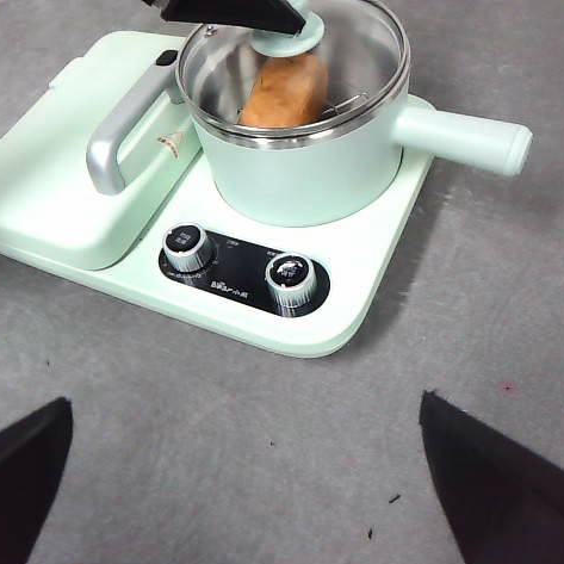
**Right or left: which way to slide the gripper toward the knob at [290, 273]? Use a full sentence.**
To center on the knob at [290, 273], the arm must translate right.

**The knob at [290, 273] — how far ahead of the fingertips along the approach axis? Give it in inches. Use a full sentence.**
To be level with the knob at [290, 273], the gripper must still advance 9.2 in.

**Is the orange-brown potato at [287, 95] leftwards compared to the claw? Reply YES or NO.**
NO

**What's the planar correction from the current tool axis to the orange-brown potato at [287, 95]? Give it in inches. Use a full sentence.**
Aligning the claw with the orange-brown potato at [287, 95] in the tool frame takes 1.1 in to the right and 2.3 in up.

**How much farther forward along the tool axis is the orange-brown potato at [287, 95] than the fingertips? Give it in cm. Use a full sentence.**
In the pointing direction, the distance still to close between the jaws and the orange-brown potato at [287, 95] is 28.7 cm.

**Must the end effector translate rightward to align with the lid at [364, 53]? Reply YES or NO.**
YES

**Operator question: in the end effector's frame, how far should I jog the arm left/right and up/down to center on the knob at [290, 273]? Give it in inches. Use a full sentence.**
In the gripper frame, pointing the fingers straight at the knob at [290, 273] calls for a shift of 1.2 in to the right and 2.0 in down.

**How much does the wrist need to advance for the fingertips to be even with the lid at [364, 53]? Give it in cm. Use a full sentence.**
The along-axis distance from the fingertips to the lid at [364, 53] works out to 31.6 cm.

